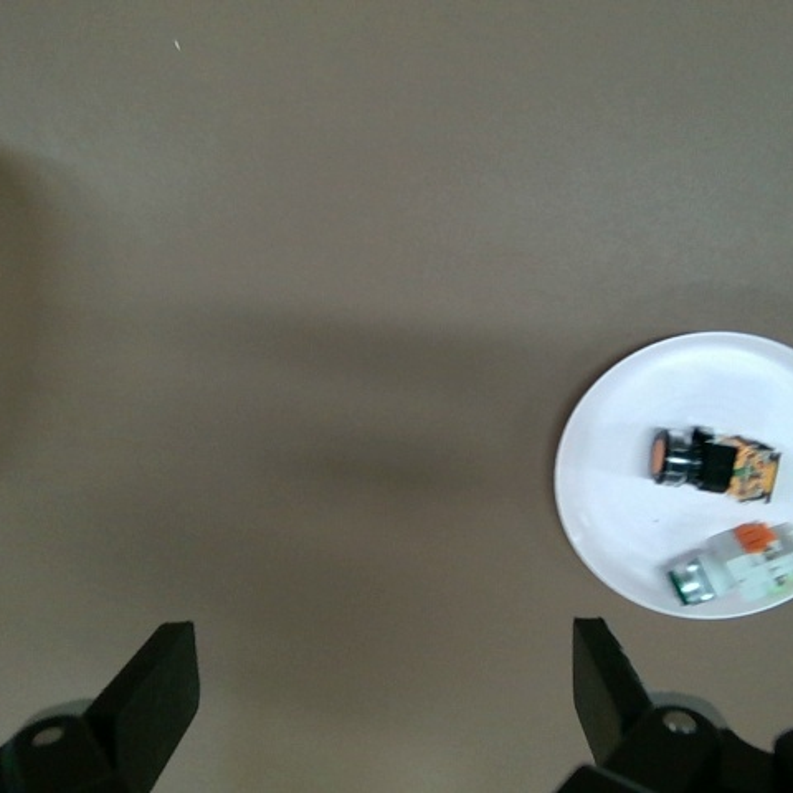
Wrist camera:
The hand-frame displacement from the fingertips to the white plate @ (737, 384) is 20.4 cm right, 4.2 cm up and 23.3 cm forward.
